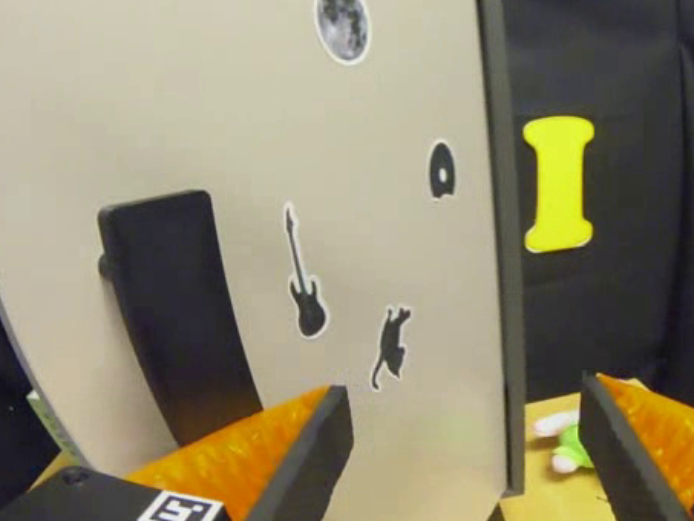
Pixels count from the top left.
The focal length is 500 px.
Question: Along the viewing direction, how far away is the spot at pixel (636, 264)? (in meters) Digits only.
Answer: 1.01

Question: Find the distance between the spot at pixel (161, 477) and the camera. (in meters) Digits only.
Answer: 0.10

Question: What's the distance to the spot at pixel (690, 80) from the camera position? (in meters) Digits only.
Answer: 0.85

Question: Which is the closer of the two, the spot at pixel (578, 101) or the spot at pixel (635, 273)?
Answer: spot at pixel (578, 101)

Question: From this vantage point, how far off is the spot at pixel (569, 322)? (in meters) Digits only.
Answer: 1.04

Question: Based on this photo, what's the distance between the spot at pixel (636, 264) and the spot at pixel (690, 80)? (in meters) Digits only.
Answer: 0.51

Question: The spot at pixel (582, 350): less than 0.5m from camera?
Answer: No

